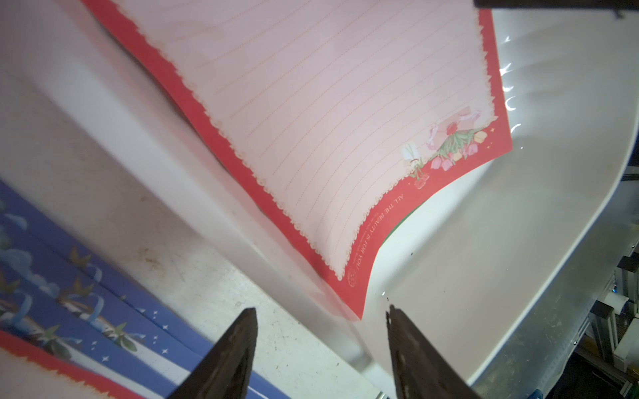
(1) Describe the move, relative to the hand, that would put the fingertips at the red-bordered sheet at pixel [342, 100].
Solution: Right: 1.3 centimeters, up: 7.6 centimeters, forward: 7.7 centimeters
